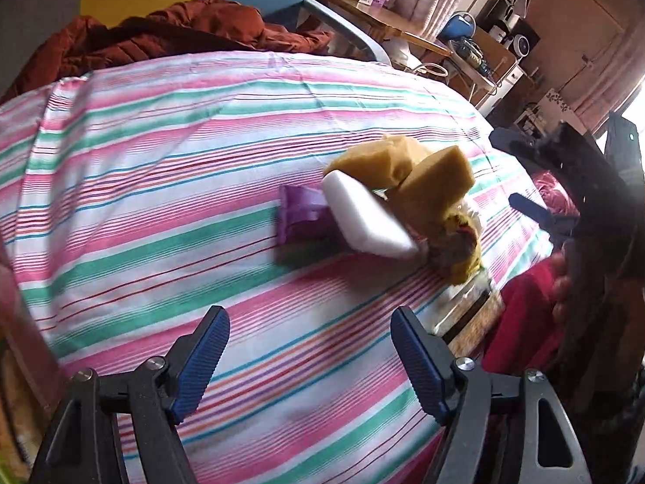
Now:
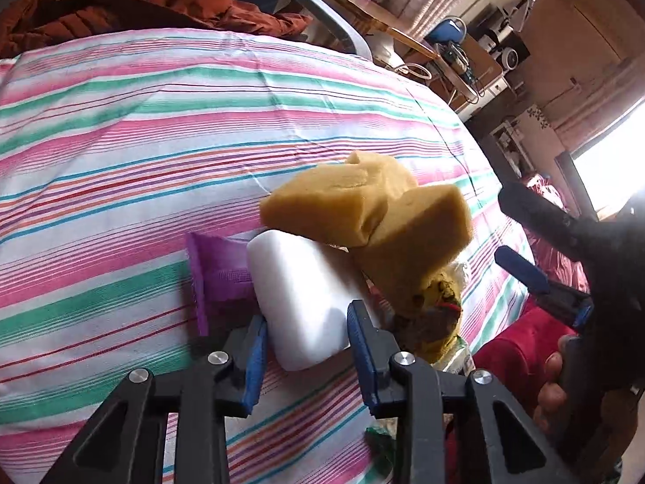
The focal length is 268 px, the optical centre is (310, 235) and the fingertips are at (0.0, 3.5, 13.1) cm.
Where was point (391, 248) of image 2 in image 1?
[416, 192]
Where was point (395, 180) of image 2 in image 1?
[416, 150]
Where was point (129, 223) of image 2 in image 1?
[232, 184]
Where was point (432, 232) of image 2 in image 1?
[444, 178]
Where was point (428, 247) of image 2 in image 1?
[442, 189]
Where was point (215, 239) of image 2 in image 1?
[300, 187]
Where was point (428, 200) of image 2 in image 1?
[438, 156]
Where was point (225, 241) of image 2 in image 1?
[307, 188]
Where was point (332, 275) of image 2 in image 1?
[379, 206]
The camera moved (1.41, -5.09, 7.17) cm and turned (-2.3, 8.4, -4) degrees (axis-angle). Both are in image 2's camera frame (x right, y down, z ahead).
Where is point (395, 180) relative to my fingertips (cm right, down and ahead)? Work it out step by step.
In image 1: (416, 150)
Lens distortion: too large to triangulate
Depth ~ 21.8 cm
Right of the camera ~ 7.3 cm
Down from the camera ~ -4.8 cm
Offset = (right, down, depth) - fingertips = (7.3, -4.8, 21.8) - (0.0, 3.5, 13.1) = (7.3, -8.3, 8.7) cm
Is that point where the fingertips would close? no
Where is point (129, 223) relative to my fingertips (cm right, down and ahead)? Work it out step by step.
In image 1: (232, 184)
Lens distortion: too large to triangulate
Depth ~ 13.4 cm
Right of the camera ~ -10.8 cm
Down from the camera ~ -0.7 cm
Offset = (right, down, depth) - fingertips = (-10.8, -0.7, 13.4) - (0.0, 3.5, 13.1) = (-10.8, -4.2, 0.3) cm
Is that point where the fingertips would close? no
